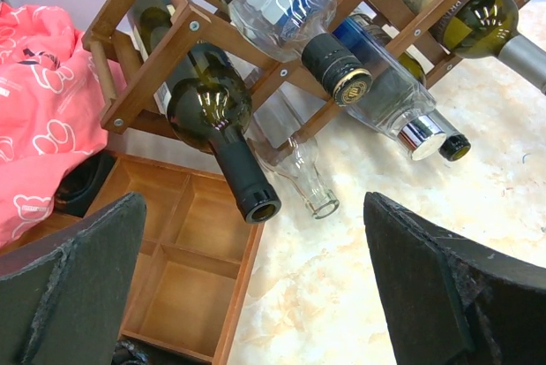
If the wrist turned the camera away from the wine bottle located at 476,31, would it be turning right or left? Left.
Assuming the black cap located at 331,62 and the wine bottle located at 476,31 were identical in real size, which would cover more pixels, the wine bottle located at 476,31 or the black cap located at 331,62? The black cap.
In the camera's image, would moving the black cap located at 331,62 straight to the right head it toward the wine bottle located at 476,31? Yes.
